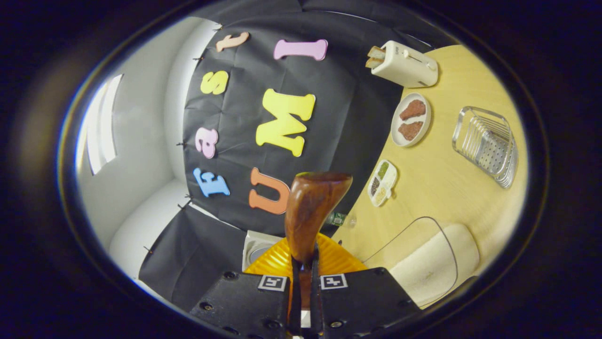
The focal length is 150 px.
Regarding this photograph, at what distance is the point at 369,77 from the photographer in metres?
0.523

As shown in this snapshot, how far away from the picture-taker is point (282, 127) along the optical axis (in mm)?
786

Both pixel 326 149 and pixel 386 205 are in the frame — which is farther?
pixel 326 149

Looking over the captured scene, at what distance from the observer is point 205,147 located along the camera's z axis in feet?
3.179

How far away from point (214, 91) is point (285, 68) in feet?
1.915

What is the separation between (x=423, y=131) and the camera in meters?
0.292

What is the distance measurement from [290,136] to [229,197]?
712 mm

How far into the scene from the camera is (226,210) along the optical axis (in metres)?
1.084

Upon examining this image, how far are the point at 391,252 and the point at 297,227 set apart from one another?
377 mm

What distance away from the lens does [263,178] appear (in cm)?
91.7

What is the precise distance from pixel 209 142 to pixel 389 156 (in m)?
1.128

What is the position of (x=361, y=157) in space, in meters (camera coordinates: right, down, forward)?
(0.292, -0.081, 0.698)

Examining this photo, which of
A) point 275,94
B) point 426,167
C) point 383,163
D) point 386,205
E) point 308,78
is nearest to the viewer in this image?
point 426,167

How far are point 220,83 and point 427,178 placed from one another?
4.135ft

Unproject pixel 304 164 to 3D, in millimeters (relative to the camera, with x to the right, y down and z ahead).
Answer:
(12, -49, 814)

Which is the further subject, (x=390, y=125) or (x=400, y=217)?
(x=390, y=125)

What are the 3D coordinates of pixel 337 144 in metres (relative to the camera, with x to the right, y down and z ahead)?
(0.174, -0.156, 0.712)

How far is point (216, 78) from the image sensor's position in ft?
2.510

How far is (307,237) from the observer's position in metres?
0.089

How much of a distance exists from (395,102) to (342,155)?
1.373ft

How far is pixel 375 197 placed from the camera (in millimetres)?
532

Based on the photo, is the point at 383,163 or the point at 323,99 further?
the point at 323,99

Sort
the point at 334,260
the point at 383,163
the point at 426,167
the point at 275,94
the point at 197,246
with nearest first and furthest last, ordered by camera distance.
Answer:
the point at 334,260 → the point at 426,167 → the point at 383,163 → the point at 275,94 → the point at 197,246
